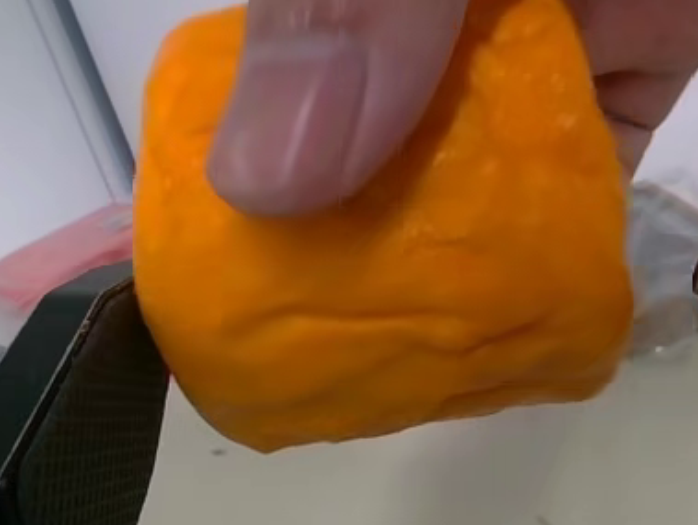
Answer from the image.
- camera depth of the fruit @ (376, 255) (centimeters): 7.7
- measured depth of the spot at (203, 242) (centimeters): 7.6
- closest to lens, the spot at (369, 126) or the spot at (542, 369): spot at (369, 126)
- sensor-to-spot at (538, 168) distance (centimeters): 8.0
- the spot at (337, 391) depth estimate (centimeters): 8.2
- the spot at (617, 52) z-depth (centimeters): 11.7
- distance between the spot at (538, 168) and the fruit @ (376, 255) (centimeters): 2.0
- the spot at (352, 207) z-depth (centimeters): 7.7
